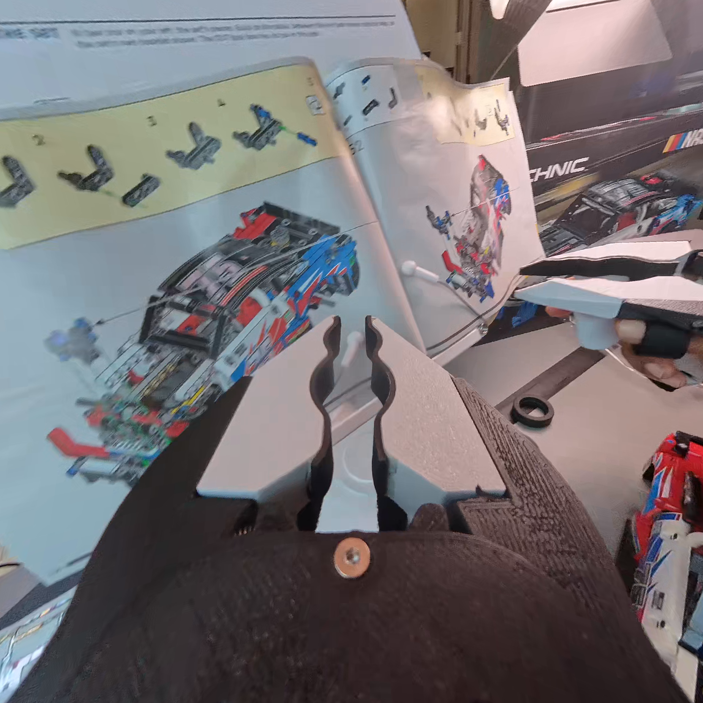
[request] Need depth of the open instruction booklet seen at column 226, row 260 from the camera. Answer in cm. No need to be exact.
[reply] 16 cm.
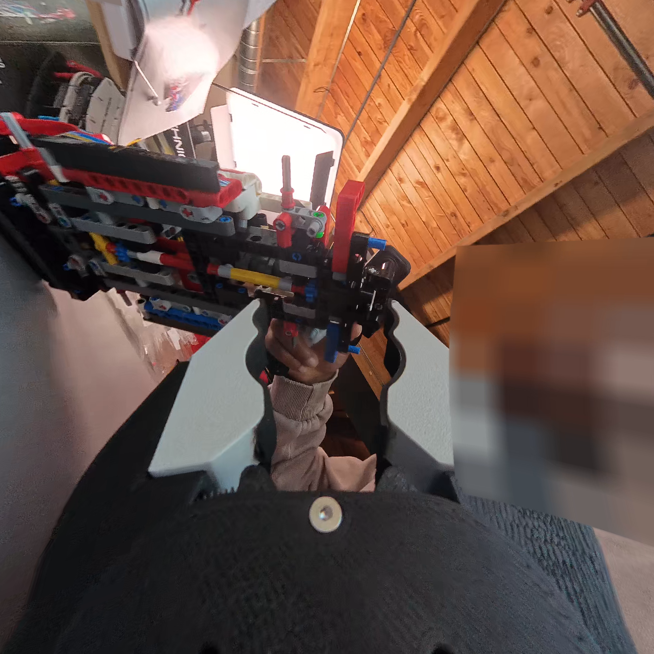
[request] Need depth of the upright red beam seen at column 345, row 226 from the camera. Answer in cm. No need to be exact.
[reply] 13 cm.
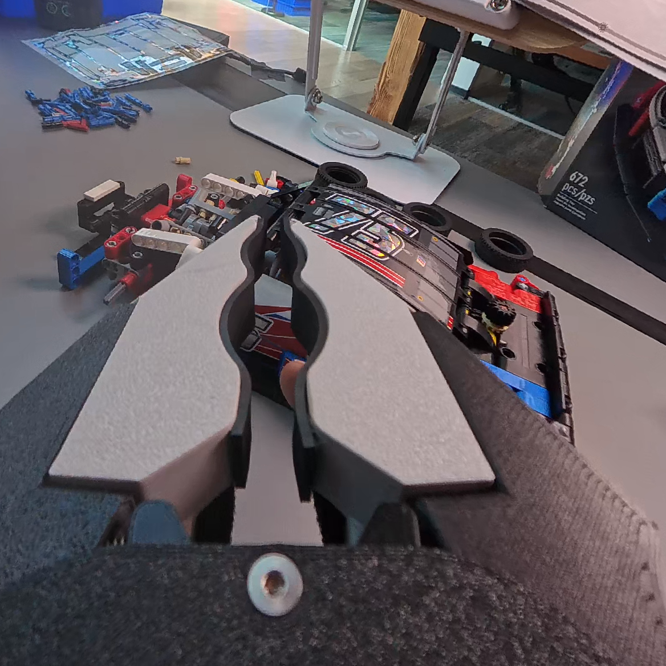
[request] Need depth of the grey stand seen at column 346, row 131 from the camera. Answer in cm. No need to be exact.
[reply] 47 cm.
